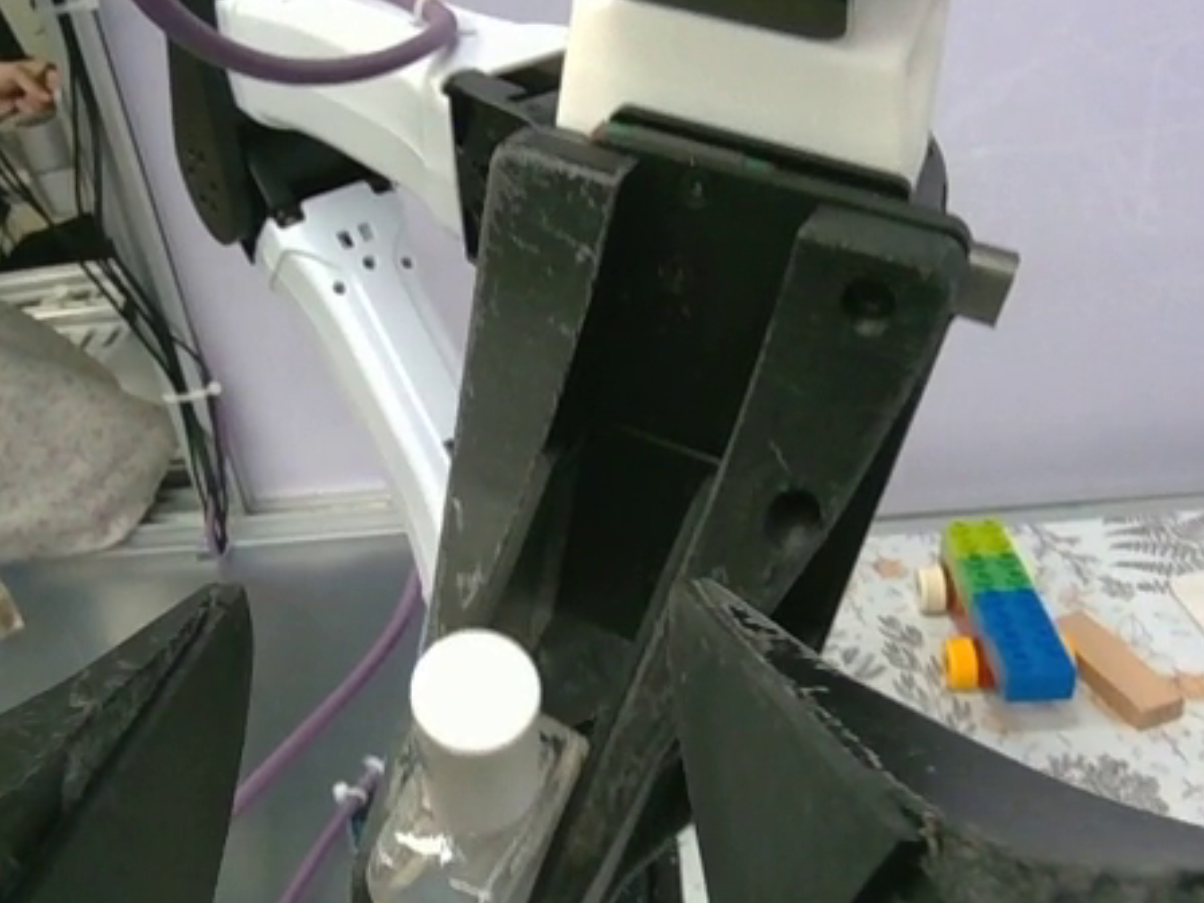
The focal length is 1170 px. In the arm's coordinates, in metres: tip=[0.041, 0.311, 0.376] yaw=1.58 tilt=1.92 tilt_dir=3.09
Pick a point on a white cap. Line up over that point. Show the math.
White cap: at (471, 678)
Spot straight below the gripper: (512, 865)
Gap right in the image ~ 0.002 m
Gap up in the image ~ -0.013 m (measured parallel to the ground, though from here the point appears above the landing spot)
Image right, in the arm's axes = (cos(yaw), sin(yaw)) = (cos(1.58), sin(1.58)) = (-0.009, 1.000)
Image up, in the arm's axes = (-sin(yaw), cos(yaw)) = (-1.000, -0.009)
Move = gap right * image right + gap up * image up = 0.002 * (-0.009, 1.000) + (-0.013) * (-1.000, -0.009) = (0.013, 0.002) m
Target = tip + move = (0.041, 0.311) + (0.013, 0.002) = (0.054, 0.313) m
Distance to move = sqrt(0.013**2 + 0.002**2) = 0.013 m
Lined up before the move (within 0.02 m)? 0.013 < 0.02, so yes
